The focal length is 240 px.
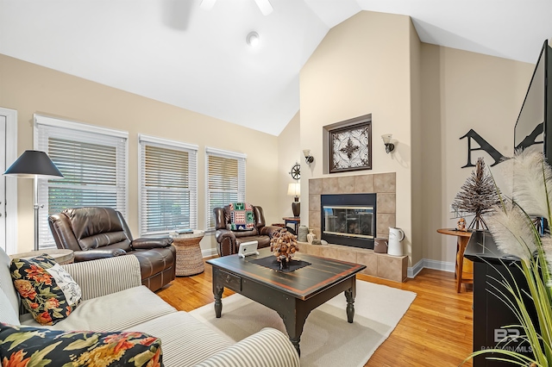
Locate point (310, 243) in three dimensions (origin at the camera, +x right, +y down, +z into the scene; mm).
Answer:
(610, 1047, 4238)

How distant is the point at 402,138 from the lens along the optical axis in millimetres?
3484

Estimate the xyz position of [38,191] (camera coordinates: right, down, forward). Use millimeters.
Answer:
(-2919, 101, 2980)

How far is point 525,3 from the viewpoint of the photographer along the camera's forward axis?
2.30 meters

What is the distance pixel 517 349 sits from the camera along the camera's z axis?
3.52 feet

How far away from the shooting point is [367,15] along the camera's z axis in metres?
3.87

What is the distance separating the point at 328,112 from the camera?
4.36 m

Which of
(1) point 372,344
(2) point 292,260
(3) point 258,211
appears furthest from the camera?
(3) point 258,211

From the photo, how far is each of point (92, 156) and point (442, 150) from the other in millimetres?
5191

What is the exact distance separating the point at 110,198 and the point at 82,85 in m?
1.60

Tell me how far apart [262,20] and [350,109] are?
195cm

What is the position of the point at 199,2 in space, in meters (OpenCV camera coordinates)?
(-0.97, -2.31, 3.09)

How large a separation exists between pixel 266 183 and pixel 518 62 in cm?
458

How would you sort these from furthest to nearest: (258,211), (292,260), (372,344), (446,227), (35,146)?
1. (258,211)
2. (446,227)
3. (35,146)
4. (292,260)
5. (372,344)

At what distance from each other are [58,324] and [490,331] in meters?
2.24

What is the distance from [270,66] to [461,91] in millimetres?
3064

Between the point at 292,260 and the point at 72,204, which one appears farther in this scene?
the point at 72,204

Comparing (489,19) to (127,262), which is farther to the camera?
(489,19)

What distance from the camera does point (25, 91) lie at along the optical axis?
2.92m

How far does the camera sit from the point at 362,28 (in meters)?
3.92

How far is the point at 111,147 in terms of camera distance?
3.62 metres

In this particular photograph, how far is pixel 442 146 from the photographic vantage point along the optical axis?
12.3ft

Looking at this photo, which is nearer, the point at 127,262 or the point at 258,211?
the point at 127,262
